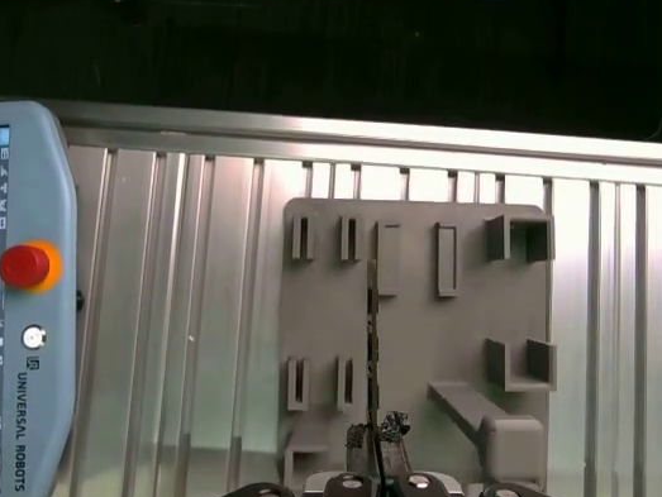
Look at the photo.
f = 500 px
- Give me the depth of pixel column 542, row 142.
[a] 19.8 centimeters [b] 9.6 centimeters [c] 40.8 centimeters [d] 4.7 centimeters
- [c] 40.8 centimeters
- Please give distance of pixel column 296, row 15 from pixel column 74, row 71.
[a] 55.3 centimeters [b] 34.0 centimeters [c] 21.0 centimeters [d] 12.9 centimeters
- [a] 55.3 centimeters
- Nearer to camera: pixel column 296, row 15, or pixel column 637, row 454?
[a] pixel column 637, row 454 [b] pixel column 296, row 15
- [a] pixel column 637, row 454
